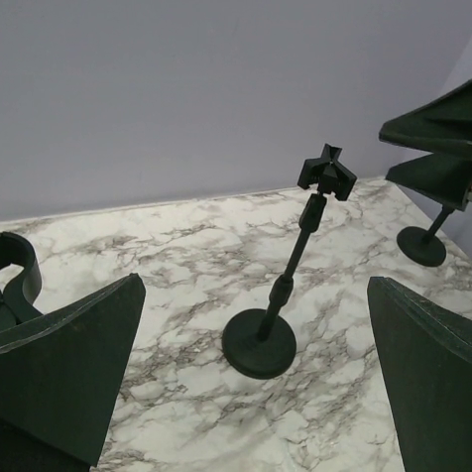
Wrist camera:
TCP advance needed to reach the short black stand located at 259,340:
6.4 inches
